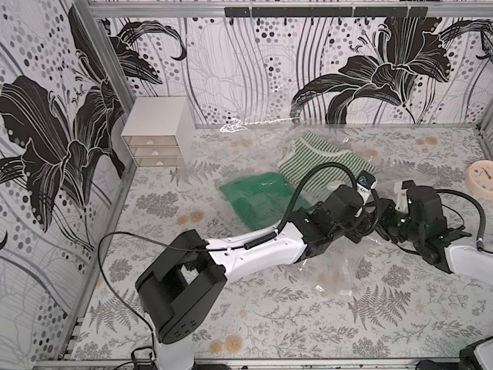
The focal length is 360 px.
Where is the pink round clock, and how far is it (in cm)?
(487, 180), 105.8 cm
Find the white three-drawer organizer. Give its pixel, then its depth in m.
(157, 131), 1.025 m
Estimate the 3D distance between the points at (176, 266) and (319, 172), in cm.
29.8
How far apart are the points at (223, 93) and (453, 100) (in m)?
0.76
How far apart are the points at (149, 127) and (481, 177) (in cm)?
97.8
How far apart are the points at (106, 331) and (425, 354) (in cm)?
71.7
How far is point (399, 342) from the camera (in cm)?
80.5
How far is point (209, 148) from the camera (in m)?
1.18
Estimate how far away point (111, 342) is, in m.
0.81
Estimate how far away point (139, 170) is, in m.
1.12
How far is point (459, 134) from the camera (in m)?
1.21
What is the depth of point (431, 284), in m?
0.89
